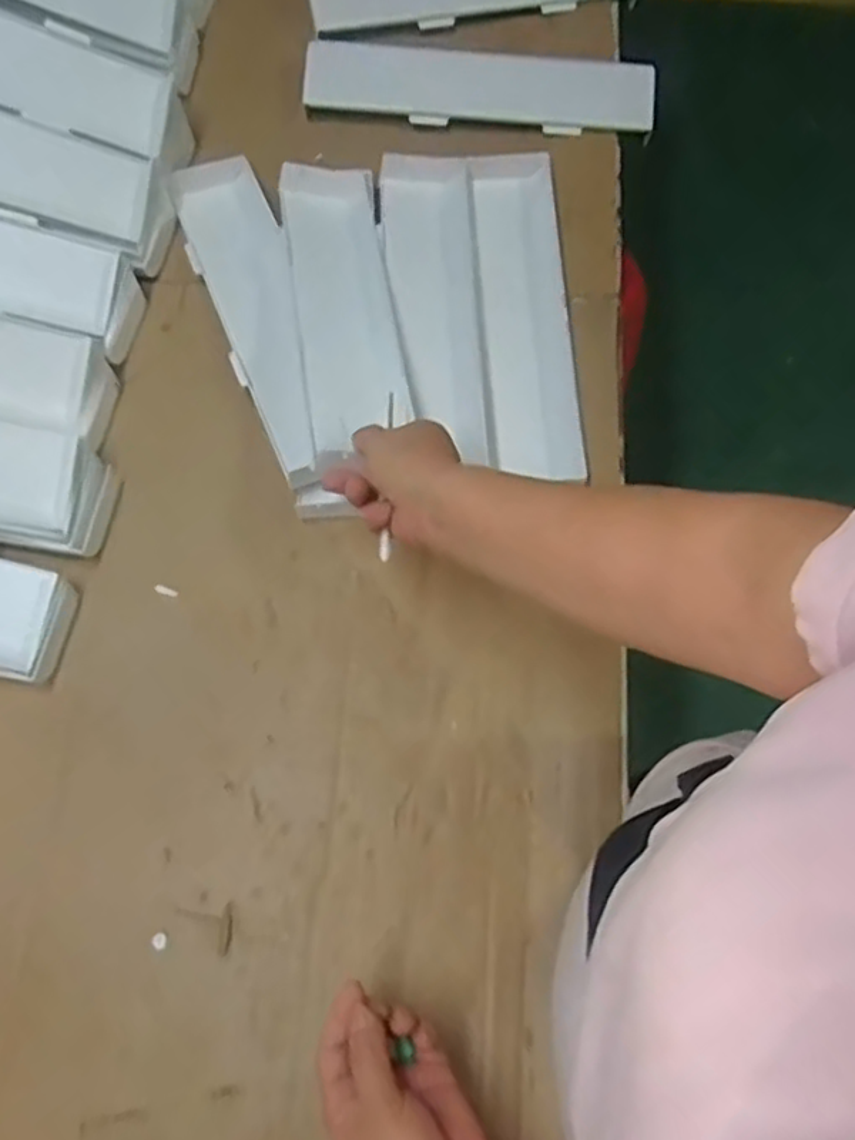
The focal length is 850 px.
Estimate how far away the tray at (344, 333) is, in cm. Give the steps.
Endpoints: (304, 165), (348, 454)
Actual size ≈ 23.5 cm
Size in pixels = √((348 − 304)² + (454 − 165)²) = 292 px
Depth = focal length × actual size ÷ size in pixels = 850 × 23.5 ÷ 292 = 68.4 cm
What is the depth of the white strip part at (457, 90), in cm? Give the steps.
Endpoints: (305, 75), (655, 103)
Actual size ≈ 32.8 cm
Size in pixels = √((655 − 305)² + (103 − 75)²) = 351 px
Depth = focal length × actual size ÷ size in pixels = 850 × 32.8 ÷ 351 = 79.4 cm
